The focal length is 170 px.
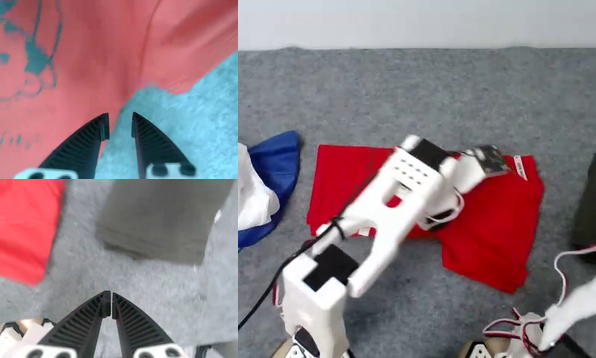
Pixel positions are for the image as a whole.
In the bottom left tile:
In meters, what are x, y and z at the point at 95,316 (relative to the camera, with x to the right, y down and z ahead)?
(-0.017, 0.029, 0.103)

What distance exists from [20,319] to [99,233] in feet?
0.58

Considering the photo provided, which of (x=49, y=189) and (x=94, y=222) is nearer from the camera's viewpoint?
(x=49, y=189)

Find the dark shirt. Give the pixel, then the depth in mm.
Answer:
[163, 216], 230 mm

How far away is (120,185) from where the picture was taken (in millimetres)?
213

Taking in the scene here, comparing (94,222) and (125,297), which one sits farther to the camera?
(125,297)

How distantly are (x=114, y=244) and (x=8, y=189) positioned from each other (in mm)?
147

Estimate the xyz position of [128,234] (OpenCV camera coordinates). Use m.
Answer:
(0.008, -0.046, 0.225)

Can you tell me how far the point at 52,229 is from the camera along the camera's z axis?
225 mm

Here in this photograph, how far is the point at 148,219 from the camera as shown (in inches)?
9.00

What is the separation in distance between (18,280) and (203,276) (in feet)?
0.95

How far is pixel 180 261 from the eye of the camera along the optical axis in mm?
233

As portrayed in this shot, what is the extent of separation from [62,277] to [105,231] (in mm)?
96

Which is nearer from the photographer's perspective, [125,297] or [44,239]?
[44,239]

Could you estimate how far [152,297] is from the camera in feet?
0.93

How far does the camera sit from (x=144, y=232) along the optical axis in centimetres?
23.0

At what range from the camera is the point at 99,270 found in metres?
0.26

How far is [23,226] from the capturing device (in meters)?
0.22
